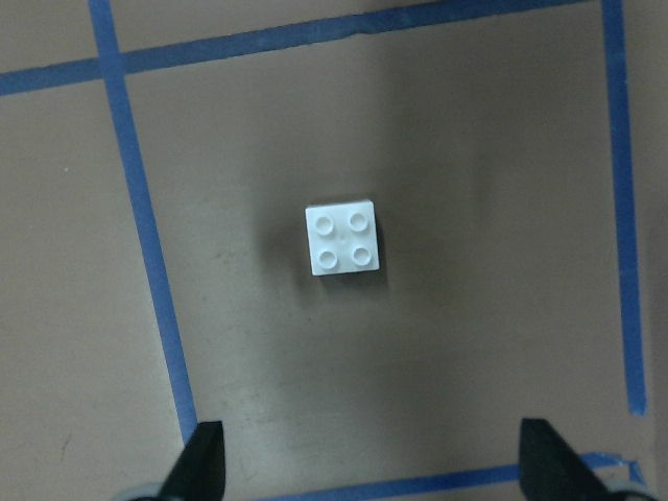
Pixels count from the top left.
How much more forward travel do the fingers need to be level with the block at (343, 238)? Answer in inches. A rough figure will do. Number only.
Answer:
3
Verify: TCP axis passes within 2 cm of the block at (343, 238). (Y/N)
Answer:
N
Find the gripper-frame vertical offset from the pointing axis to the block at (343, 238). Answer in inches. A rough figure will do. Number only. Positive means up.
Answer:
2
